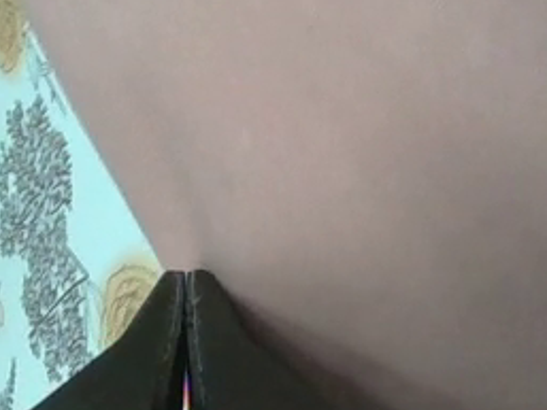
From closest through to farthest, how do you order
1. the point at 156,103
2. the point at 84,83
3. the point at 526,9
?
the point at 526,9
the point at 156,103
the point at 84,83

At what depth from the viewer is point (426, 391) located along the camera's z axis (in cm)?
11.0

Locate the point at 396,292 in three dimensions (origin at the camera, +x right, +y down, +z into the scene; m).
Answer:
(0.016, 0.011, 0.112)

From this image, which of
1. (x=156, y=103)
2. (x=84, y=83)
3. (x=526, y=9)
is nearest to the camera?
(x=526, y=9)

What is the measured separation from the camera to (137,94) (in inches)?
6.23

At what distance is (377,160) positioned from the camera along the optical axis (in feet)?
0.367

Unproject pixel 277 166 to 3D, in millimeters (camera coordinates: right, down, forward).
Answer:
(0, -6, 127)

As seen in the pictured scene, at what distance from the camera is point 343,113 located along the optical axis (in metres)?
0.116

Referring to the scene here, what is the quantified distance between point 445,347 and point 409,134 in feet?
0.088

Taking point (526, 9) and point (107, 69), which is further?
point (107, 69)

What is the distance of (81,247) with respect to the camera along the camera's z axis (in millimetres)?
205

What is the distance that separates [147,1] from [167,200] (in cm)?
3.7

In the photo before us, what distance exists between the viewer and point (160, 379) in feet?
0.308

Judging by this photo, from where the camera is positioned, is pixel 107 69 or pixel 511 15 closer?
pixel 511 15

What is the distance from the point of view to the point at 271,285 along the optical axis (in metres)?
0.131

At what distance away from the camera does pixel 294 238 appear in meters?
0.126

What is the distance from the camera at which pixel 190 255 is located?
0.150 meters

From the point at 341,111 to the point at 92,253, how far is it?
0.338 feet

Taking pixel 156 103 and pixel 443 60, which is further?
pixel 156 103

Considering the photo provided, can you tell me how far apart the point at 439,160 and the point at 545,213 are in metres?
0.015

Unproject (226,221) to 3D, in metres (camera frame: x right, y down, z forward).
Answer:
(-0.008, 0.003, 0.139)

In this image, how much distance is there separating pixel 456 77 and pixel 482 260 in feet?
0.072
